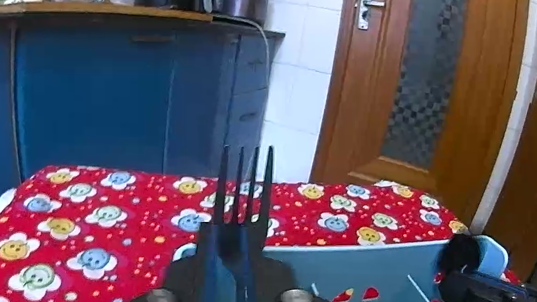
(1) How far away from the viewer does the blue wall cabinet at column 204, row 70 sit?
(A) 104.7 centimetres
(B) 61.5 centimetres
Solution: A
